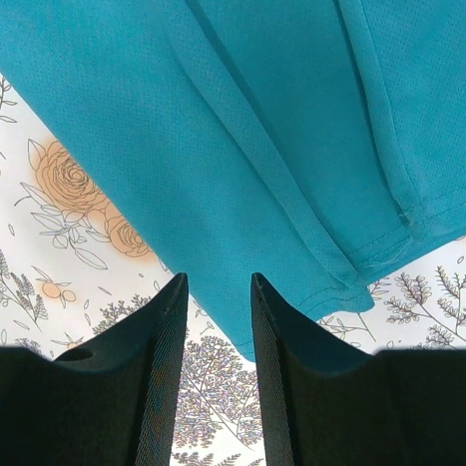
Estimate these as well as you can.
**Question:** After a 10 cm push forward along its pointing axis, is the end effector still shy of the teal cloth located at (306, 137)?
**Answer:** Nope

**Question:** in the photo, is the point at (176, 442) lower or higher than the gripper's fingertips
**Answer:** In the photo, the point at (176, 442) appears lower than the gripper's fingertips.

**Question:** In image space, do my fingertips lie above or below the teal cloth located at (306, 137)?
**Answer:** In the picture, the fingertips are below the teal cloth located at (306, 137).

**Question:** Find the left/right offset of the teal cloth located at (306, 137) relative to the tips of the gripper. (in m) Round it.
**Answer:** Looks like 0.04 m to the right.

